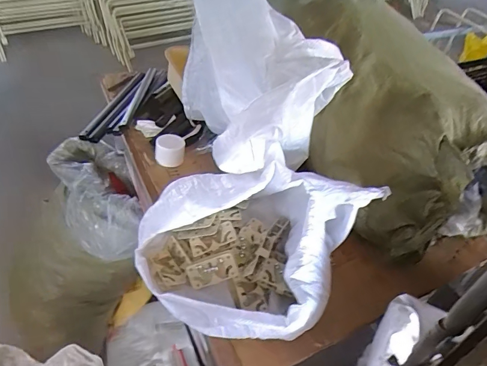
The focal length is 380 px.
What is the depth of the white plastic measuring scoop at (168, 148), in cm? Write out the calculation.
Edge pixels: (169, 133), (169, 167)
Physical span ≈ 7.8 cm
Span in the image = 167 − 133 = 34 px
Distance from the camera = focal length × physical span ÷ span in the image = 380 × 7.8 ÷ 34 = 87.2 cm
